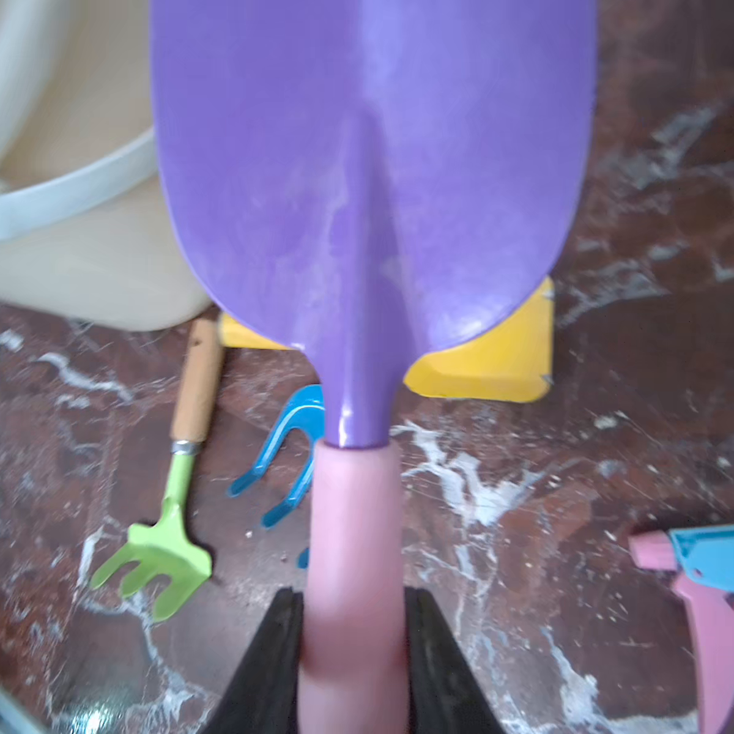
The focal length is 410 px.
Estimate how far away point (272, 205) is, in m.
0.075
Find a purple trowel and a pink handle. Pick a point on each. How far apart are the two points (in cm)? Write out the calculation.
Purple trowel: pixel (373, 136), depth ≈ 7.2 cm
Pink handle: pixel (353, 668), depth ≈ 7.1 cm
Difference across the image ≈ 8.6 cm
Depth difference = 7.2 - 7.1 = 0.1 cm
Total distance = √(difference across the image² + depth difference²) = √(8.6² + 0.1²) = 8.6 cm
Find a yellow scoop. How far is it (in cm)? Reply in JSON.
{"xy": [500, 368], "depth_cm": 22.4}
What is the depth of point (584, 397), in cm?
22.6
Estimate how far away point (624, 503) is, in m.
0.212
